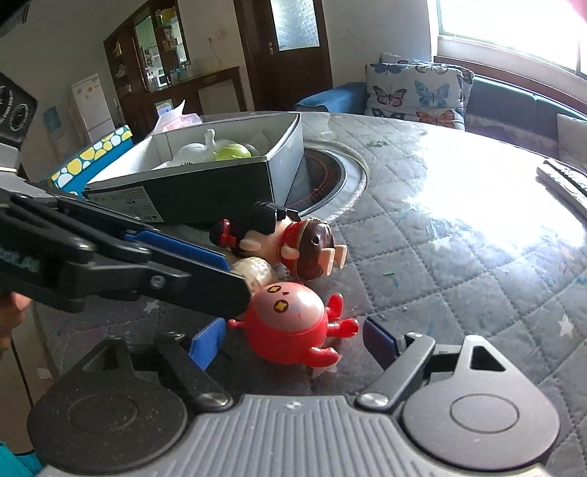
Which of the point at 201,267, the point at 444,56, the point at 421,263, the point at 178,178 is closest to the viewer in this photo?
the point at 201,267

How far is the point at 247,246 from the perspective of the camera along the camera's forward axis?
19.1cm

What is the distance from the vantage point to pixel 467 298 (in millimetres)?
176

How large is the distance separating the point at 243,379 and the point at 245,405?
0.119 metres

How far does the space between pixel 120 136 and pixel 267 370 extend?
600 mm

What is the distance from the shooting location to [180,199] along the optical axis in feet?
0.901

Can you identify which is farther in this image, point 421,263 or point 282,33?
point 282,33

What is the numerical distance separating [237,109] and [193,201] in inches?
105.89

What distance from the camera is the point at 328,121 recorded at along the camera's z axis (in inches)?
20.94

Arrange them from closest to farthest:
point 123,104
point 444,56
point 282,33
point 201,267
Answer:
1. point 201,267
2. point 444,56
3. point 282,33
4. point 123,104

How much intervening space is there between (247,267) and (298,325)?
0.192 feet

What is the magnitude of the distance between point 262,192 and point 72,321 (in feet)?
0.814

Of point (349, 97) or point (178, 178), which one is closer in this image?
point (178, 178)

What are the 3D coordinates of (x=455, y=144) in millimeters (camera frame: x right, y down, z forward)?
(283, -193, 389)

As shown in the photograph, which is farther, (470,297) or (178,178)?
(178,178)

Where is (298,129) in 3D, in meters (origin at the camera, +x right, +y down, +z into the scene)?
(0.006, -0.170, 0.345)

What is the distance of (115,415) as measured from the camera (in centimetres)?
4.3

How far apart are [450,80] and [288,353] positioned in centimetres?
163.9

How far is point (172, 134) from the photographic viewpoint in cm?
41.5

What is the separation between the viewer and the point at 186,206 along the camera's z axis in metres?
0.282

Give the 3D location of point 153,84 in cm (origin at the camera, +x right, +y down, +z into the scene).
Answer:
(-219.4, -265.5, 322.5)

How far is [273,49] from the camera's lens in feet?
6.856

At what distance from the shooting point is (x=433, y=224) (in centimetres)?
24.4
